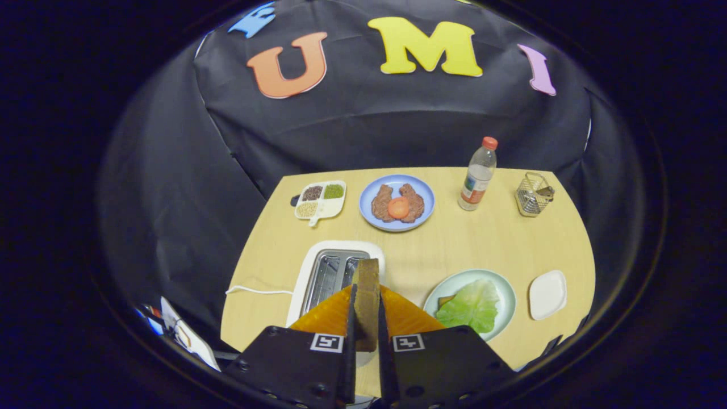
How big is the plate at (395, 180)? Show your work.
Actual size ~ 20.4 cm
Edge pixels: (359, 203), (434, 203)
Size in the image = 434 - 359 = 75 px
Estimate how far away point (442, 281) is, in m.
0.32
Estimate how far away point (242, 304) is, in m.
0.33
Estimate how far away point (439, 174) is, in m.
0.57
